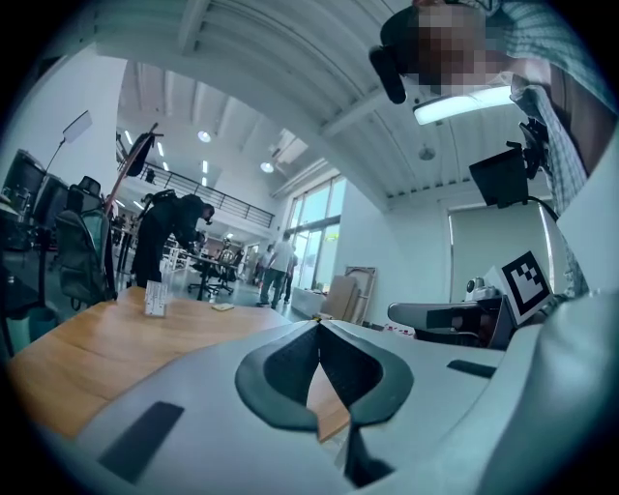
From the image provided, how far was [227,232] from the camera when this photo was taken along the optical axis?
5750 mm

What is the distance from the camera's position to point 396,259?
2469 mm

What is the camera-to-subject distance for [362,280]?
276.9 centimetres

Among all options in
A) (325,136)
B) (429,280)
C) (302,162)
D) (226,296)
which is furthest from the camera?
(302,162)

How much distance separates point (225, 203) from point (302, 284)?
4628mm

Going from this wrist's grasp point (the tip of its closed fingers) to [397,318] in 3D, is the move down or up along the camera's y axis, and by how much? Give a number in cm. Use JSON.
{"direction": "down", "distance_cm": 3.4}

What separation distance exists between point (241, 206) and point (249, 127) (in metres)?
3.16

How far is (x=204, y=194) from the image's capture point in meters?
4.90

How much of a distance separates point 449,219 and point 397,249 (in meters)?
1.08

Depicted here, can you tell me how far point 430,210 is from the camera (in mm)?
2187

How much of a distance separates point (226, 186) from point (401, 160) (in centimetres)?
627.3

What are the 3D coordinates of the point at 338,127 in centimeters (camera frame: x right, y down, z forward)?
(26.3, -140.3, 140.4)

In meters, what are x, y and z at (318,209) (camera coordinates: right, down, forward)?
(0.122, -1.365, 5.050)

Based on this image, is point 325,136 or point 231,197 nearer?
point 325,136

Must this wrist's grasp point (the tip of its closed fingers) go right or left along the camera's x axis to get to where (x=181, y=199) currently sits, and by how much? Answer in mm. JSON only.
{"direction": "left", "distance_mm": 1439}

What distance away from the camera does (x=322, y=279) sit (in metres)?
3.92

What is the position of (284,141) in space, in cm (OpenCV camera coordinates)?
(-105.6, -370.5, 438.3)

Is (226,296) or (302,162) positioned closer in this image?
(226,296)

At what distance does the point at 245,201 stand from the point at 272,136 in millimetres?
2901

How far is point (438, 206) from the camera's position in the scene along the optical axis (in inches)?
82.39

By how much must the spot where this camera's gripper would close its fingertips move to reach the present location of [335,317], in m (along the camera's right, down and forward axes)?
(0.372, 1.282, 2.526)

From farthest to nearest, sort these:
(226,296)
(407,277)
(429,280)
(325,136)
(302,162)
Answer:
(302,162), (226,296), (407,277), (429,280), (325,136)

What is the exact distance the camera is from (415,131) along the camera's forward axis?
1.31 metres

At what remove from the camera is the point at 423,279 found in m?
2.02

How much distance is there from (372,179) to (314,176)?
3285 millimetres

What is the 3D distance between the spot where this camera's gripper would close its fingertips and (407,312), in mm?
113

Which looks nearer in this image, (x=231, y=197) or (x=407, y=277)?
(x=407, y=277)
